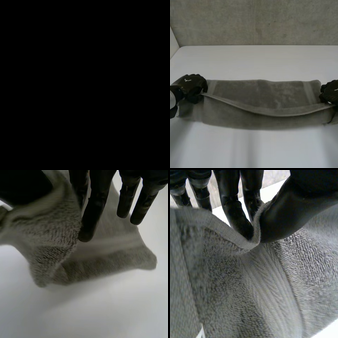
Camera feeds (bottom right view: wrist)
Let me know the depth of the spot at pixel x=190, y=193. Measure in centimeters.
Approximately 59.6 cm.
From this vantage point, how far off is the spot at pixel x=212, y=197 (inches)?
The spot at pixel x=212, y=197 sits about 26.1 in away.
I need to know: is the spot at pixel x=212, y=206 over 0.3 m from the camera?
yes
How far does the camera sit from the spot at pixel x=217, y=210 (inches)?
Approximately 25.4 in.
